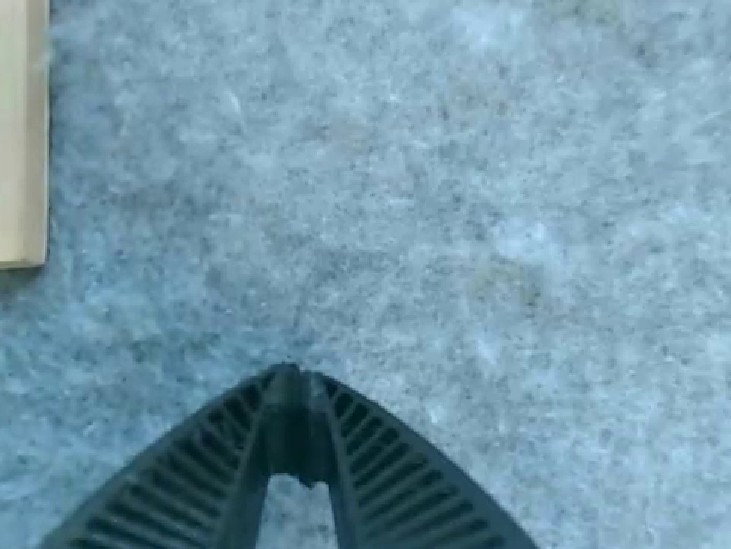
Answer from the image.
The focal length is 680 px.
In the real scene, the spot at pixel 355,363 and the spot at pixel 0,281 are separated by 3 in, point to point.
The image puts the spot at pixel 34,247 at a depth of 5 in.
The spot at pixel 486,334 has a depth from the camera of 5 in.
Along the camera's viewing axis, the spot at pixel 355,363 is 5 in out.
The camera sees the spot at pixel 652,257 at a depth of 5 in.
